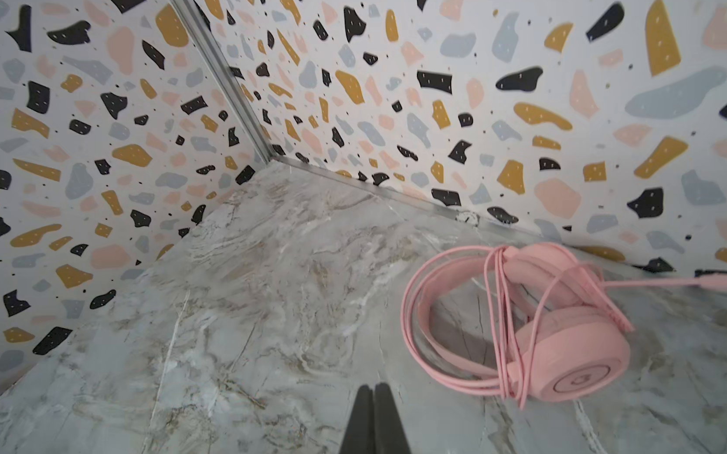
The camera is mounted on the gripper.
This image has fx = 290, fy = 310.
How much farther pixel <62, 316> is than pixel <582, 109> from the camera: 29.8 centimeters.
The scene depth at the pink headset at pixel <569, 354> is 24.2 centimeters.
The distance between the camera and pixel <437, 147> comes out to 47.0 centimeters.
Along the camera's viewing axis, pixel <542, 47> is 29.9 centimeters out.
In camera coordinates, pixel <223, 425> has a depth of 37.5 centimeters.
Pixel <542, 47> and the pink headset at pixel <569, 354> sit about 28.2 centimeters from each other.
Pixel <62, 316> and pixel <308, 116> are 62.4 centimeters apart.
